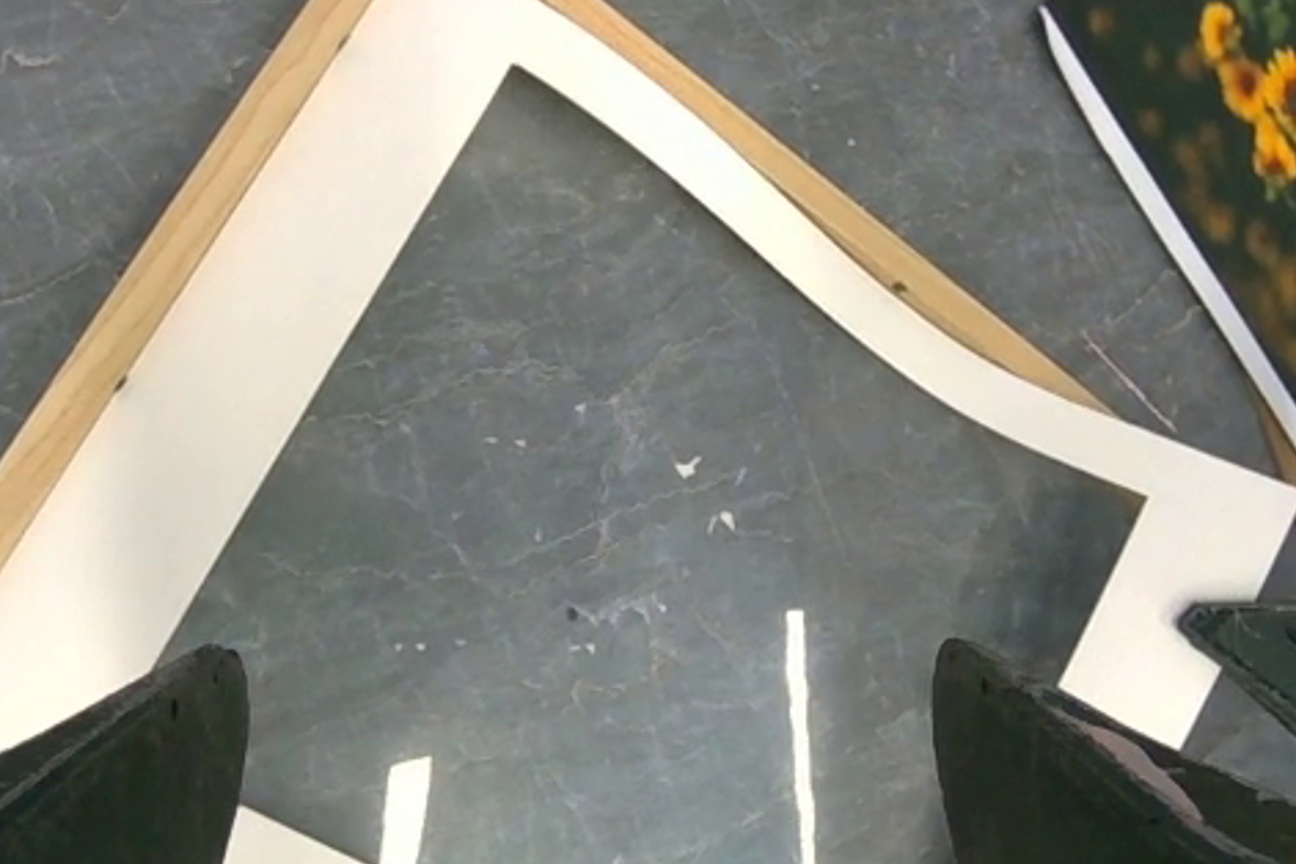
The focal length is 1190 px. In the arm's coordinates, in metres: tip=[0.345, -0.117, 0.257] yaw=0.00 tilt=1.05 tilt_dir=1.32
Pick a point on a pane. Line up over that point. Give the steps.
Pane: pixel (617, 477)
Where the gripper would land: (277, 671)
Offset right in the image ≈ 0.117 m
Offset up in the image ≈ 0.067 m
Image right, in the arm's axes = (cos(yaw), sin(yaw)) = (cos(0.00), sin(0.00)) = (1.000, 0.000)
Image up, in the arm's axes = (-sin(yaw), cos(yaw)) = (0.000, 1.000)
Move = offset right × image right + offset up × image up = 0.117 × (1.000, 0.000) + 0.067 × (0.000, 1.000) = (0.117, 0.067) m
Goal = tip + move = (0.345, -0.117) + (0.117, 0.067) = (0.462, -0.050) m
Distance to move = √(0.117² + 0.067²) = 0.135 m
Lined up to begin with (within 0.02 m)? 0.135 ≥ 0.02, so no
